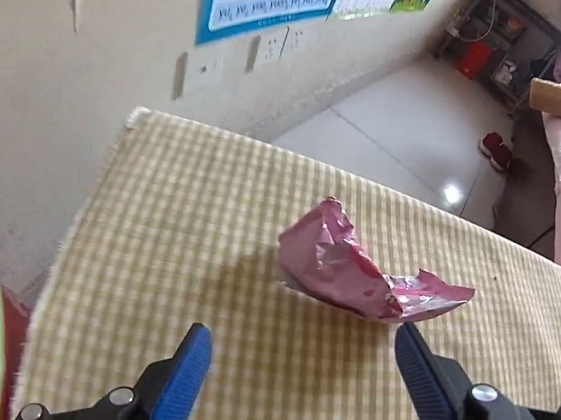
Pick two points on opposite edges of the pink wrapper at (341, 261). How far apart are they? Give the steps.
Actual size ≈ 11.2 cm
Endpoints: (289, 227), (429, 318)
Size in the image = √((429 − 289)² + (318 − 227)²) = 167 px
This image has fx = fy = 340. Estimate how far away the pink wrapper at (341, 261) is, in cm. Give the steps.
Distance from the camera = focal length × actual size / size in the image = 340 × 11.2 / 167 = 22.8 cm
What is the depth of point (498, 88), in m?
1.844
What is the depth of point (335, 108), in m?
1.138
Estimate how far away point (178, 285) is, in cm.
20.6
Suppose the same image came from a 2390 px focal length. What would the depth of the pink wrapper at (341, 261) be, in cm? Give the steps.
Distance from the camera = focal length × actual size / size in the image = 2390 × 11.2 / 167 = 160.3 cm
